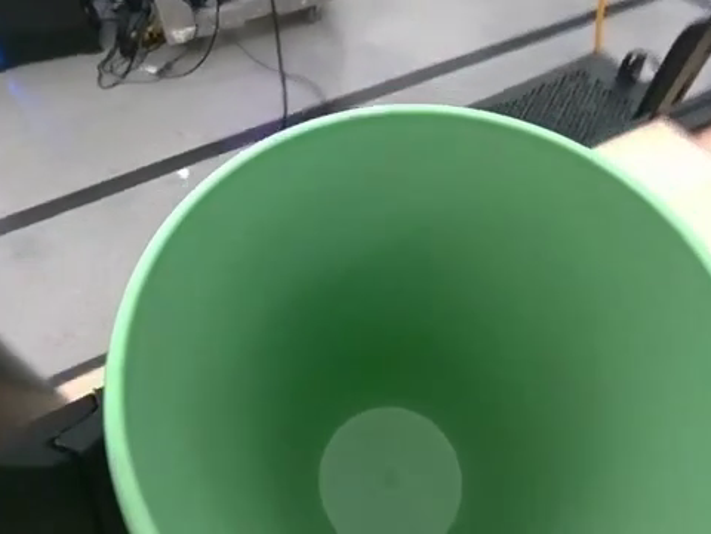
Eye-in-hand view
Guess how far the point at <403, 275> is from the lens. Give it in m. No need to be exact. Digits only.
0.11
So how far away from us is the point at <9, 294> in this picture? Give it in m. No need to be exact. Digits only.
1.21
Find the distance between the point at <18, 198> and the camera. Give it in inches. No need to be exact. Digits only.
55
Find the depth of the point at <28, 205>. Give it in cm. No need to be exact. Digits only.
137
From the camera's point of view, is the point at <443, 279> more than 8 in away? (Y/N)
N.
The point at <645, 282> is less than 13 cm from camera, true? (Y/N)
Y.
